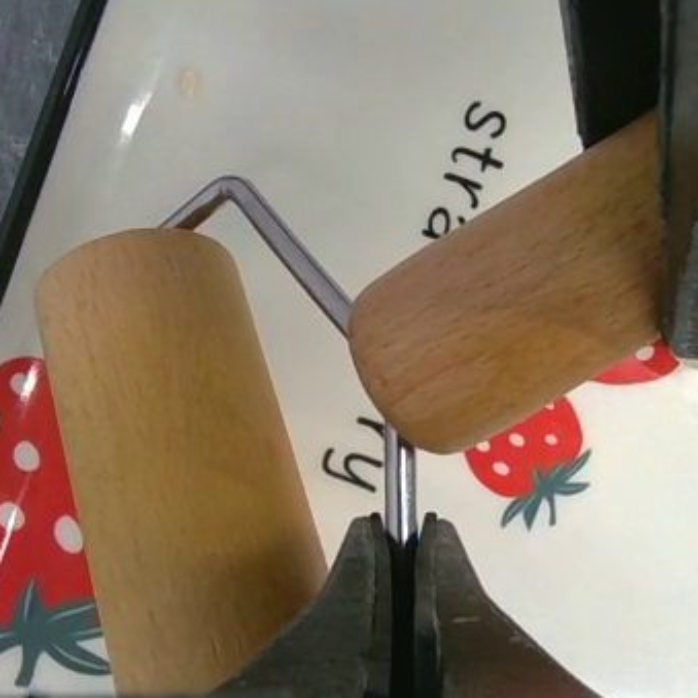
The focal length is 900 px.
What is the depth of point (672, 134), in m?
0.076
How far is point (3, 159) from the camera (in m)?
0.236
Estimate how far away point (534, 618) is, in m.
0.244
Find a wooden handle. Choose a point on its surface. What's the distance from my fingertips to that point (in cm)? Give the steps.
Where the fingertips would meet: pixel (409, 538), depth ≈ 14.9 cm
Wooden handle: pixel (204, 548), depth ≈ 14.4 cm
Ahead = object depth − fingertip depth = 14.4 − 14.9 = -0.5 cm
Right of the fingertips ≈ -3.3 cm
Down from the fingertips ≈ 0.1 cm
Straight-line distance = √(ahead² + right² + down²) = √((-0.5)² + (-3.3)² + 0.1²) = 3.3 cm
